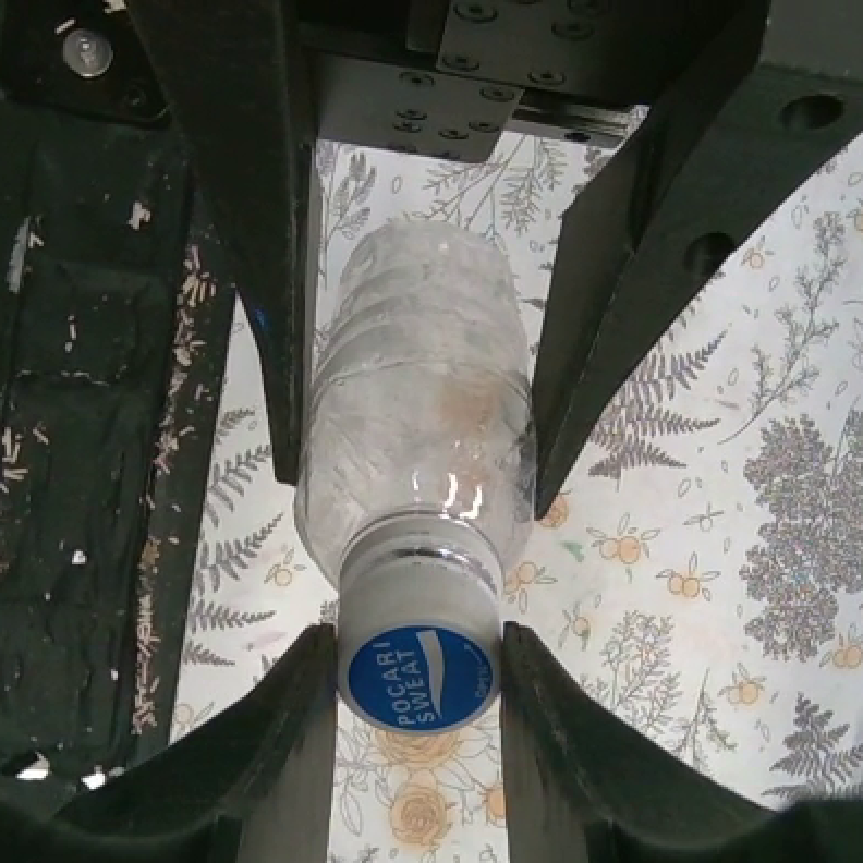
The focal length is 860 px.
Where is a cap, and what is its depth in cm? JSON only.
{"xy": [421, 576], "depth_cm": 14.6}
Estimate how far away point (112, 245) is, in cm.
36.8
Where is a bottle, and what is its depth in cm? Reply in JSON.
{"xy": [417, 484], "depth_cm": 16.9}
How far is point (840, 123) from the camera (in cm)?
11.7
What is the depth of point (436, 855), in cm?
39.2
